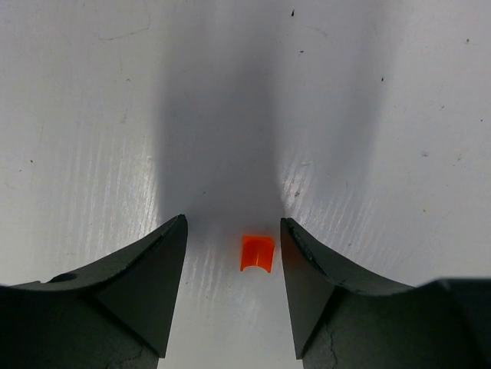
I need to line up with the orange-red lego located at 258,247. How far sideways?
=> Right 1.3 centimetres
